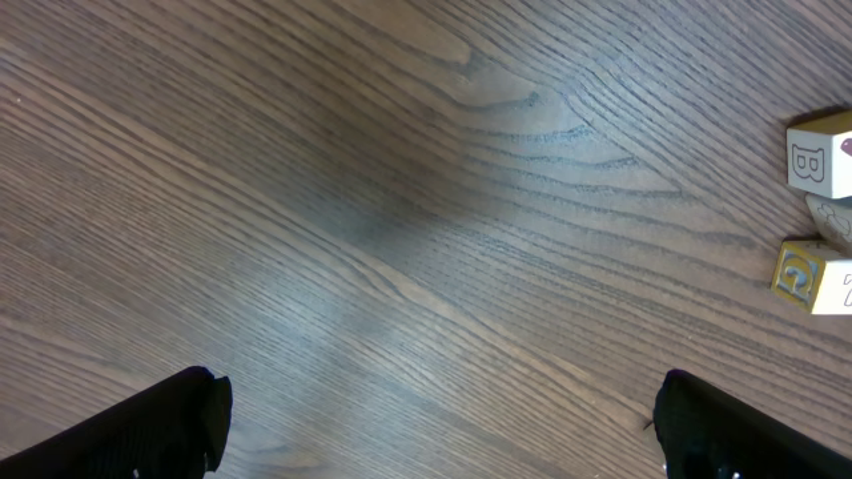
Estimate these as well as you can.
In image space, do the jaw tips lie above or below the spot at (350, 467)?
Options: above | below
above
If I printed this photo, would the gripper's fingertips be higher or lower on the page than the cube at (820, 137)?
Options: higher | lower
lower
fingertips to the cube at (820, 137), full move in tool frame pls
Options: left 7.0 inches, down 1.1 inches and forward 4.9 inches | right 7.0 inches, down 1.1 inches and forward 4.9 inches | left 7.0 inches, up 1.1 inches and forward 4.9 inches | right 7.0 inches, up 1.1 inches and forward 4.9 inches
right 7.0 inches, up 1.1 inches and forward 4.9 inches
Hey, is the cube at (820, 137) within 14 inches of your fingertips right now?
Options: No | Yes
Yes
